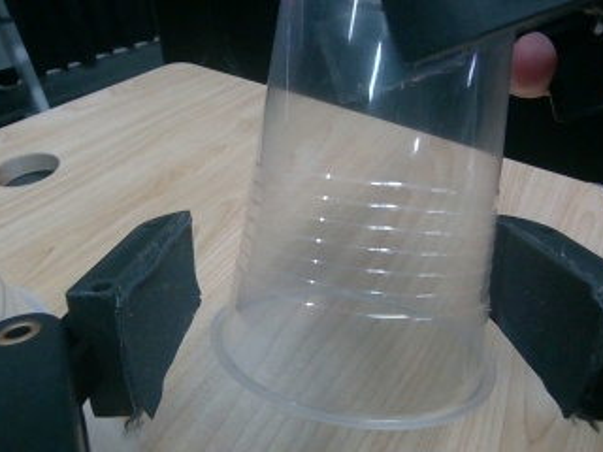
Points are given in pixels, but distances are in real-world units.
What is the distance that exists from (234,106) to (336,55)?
347 mm

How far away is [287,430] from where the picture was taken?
0.596ft

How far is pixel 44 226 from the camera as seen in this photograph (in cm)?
28.1

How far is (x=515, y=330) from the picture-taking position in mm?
91

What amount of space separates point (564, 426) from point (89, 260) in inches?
10.77

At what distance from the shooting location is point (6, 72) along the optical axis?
1.74 metres

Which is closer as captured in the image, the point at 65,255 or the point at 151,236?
the point at 151,236

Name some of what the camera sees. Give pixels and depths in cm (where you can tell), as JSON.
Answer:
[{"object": "tabletop", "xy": [149, 149], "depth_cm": 35.9}, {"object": "clear cup", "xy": [370, 245]}]

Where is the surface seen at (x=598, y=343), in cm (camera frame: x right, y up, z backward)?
(5.0, -2.0, -6.8)

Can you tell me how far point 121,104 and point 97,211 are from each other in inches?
7.07

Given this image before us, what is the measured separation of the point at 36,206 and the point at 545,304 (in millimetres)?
326

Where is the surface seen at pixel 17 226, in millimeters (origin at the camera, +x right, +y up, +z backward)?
(-195, -1, -280)

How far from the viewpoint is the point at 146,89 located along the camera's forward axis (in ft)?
1.49

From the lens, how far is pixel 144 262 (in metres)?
0.08

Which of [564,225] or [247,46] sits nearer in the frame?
[564,225]

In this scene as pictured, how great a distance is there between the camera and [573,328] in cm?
7.4

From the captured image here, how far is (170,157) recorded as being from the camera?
1.150 ft

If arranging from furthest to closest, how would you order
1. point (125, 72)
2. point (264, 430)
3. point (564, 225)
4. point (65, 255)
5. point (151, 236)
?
point (125, 72), point (564, 225), point (65, 255), point (264, 430), point (151, 236)
